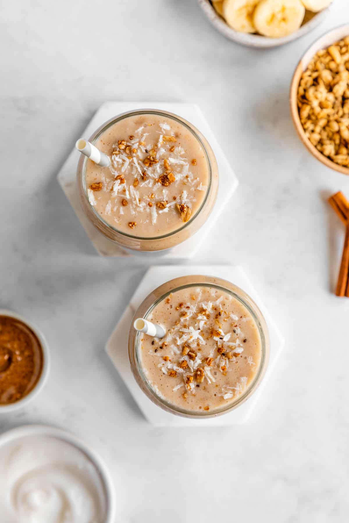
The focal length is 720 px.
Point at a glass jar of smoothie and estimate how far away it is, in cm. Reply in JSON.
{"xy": [149, 180], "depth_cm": 42.0}
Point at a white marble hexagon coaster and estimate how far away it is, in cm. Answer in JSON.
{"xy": [223, 178], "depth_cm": 49.3}
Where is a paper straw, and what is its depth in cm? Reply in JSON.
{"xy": [92, 152], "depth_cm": 39.3}
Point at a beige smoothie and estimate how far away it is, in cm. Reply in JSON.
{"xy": [201, 349], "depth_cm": 42.5}
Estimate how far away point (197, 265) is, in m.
0.493
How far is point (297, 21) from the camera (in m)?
0.466
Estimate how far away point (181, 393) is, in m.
0.428
